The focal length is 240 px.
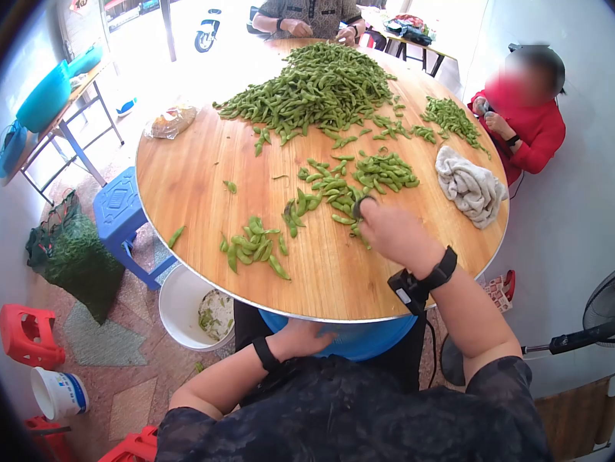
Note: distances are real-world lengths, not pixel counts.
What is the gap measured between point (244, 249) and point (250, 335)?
28.4cm

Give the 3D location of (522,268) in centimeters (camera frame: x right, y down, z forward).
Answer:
(124.7, 22.0, 92.9)

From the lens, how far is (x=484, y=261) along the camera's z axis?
0.414 meters

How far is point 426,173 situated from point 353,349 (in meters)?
0.431

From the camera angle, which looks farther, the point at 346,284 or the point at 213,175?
the point at 213,175

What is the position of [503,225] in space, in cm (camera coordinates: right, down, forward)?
(51.5, -1.6, 46.4)

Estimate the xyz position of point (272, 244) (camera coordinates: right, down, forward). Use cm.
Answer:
(-5.8, 2.2, 39.2)

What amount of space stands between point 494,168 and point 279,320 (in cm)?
76.3

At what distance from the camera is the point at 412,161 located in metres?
0.517

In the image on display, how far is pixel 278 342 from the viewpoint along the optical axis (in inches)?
13.94

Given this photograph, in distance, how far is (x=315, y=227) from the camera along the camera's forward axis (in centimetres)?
41.4

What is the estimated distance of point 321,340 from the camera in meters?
0.383

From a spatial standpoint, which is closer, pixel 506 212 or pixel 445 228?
pixel 445 228

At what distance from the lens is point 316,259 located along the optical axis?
1.279 ft

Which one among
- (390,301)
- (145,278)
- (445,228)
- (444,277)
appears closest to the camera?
(444,277)

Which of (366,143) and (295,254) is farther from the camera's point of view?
(366,143)

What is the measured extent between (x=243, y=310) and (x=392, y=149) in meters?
0.565

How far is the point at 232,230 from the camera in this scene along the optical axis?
1.313ft

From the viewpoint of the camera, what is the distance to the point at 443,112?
2.002 feet

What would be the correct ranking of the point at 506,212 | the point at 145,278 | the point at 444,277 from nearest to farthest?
the point at 444,277, the point at 506,212, the point at 145,278

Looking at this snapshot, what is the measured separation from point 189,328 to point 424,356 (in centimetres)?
113.6

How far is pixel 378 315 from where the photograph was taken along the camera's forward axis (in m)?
0.357

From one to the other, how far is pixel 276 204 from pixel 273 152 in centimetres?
13.1
